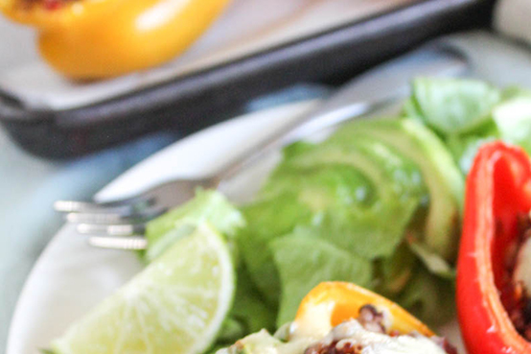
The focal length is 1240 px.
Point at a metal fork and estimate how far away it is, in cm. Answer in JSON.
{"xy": [324, 116], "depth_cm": 42.3}
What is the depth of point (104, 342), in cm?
34.1
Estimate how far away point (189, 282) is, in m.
0.351
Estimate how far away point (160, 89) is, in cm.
43.1
